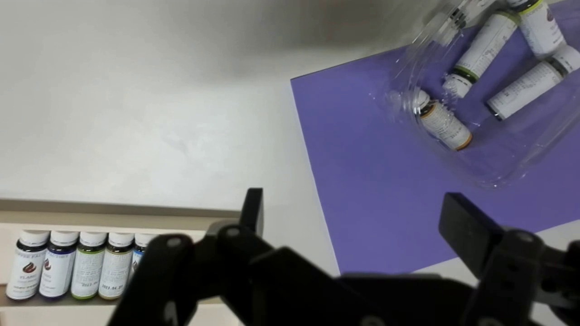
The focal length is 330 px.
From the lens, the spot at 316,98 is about 32.1cm away.
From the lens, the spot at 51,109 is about 28.5cm away.
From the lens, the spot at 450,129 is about 31.8cm away.
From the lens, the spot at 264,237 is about 36.8cm away.
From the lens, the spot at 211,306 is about 37.3cm away.
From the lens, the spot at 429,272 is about 41.7cm away.
